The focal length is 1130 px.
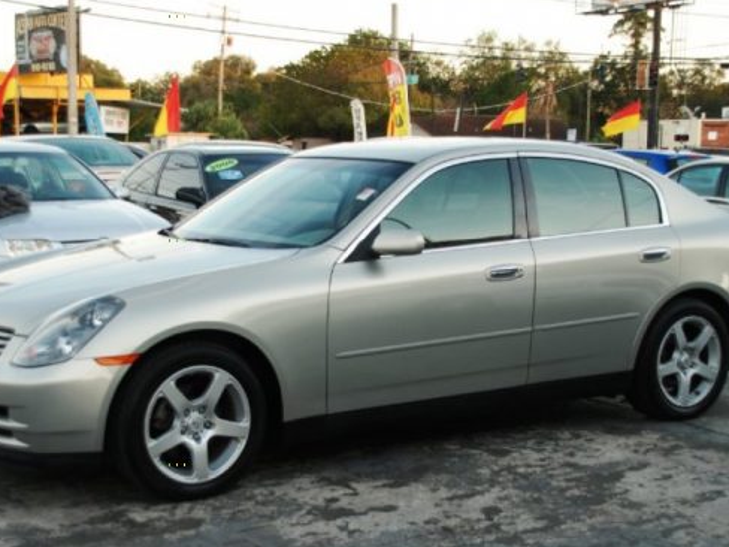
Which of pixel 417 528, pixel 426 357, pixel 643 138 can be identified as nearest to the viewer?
pixel 417 528

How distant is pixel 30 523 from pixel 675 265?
3.59 metres

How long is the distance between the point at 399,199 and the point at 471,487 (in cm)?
140

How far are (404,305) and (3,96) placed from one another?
922 inches

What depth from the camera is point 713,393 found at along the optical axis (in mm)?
6399

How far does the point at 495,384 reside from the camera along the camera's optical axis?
5.63 metres

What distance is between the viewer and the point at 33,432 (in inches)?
179

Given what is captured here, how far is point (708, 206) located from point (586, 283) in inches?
45.5

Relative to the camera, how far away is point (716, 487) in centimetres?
512

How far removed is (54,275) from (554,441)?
2670mm

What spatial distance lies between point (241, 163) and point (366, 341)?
6.86m

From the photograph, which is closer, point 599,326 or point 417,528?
point 417,528

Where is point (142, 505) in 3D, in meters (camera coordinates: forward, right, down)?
(4.76, -0.94, 0.99)

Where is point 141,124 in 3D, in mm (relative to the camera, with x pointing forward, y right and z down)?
(67592, -13370, -8895)

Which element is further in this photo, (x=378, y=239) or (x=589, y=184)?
(x=589, y=184)

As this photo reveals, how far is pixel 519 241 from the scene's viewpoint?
569 cm

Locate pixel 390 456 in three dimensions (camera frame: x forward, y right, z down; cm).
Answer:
(555, 13, 90)

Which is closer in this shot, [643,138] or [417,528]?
[417,528]

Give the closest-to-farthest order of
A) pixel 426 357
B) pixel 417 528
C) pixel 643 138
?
pixel 417 528 < pixel 426 357 < pixel 643 138

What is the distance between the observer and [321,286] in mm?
5072

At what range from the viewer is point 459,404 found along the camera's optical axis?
18.2ft

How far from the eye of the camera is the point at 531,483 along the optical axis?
5144 mm

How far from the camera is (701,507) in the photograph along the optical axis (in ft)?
15.9
